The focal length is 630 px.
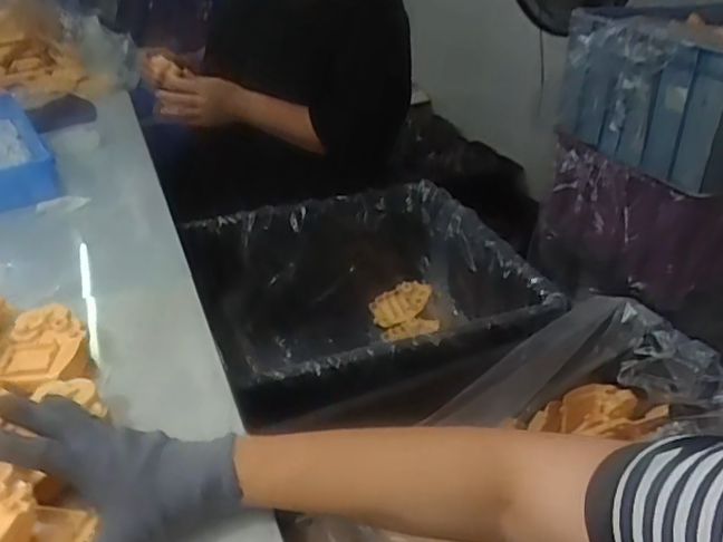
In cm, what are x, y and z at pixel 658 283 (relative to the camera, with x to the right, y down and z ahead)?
(59.6, 2.6, 127.0)

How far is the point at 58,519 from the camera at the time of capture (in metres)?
0.417

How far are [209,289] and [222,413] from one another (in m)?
0.526

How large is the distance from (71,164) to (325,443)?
834mm

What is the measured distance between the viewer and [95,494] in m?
0.418

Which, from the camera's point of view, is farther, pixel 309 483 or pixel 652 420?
pixel 652 420

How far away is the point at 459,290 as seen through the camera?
3.428 ft

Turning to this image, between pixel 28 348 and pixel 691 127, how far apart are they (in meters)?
1.017

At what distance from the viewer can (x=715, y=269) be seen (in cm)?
124.6

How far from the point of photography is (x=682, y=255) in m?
1.231

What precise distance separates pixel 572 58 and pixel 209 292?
2.847 feet

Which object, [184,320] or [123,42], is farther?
[123,42]

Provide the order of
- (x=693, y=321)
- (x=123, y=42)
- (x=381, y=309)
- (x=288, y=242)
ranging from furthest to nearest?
(x=123, y=42)
(x=693, y=321)
(x=381, y=309)
(x=288, y=242)

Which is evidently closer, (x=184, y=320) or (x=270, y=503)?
(x=270, y=503)

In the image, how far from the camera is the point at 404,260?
117.4cm

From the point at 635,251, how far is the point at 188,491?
3.499 ft

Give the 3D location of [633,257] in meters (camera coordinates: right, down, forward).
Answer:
(0.536, -0.028, 1.250)

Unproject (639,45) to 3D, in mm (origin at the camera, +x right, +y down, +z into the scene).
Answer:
(502, -407, 1142)

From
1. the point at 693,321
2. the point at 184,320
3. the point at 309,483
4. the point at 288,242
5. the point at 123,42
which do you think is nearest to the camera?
the point at 309,483

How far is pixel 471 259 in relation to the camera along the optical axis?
984 millimetres

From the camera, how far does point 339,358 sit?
71.5 cm

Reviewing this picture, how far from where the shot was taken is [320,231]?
3.560 ft

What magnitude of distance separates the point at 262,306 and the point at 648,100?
2.624ft
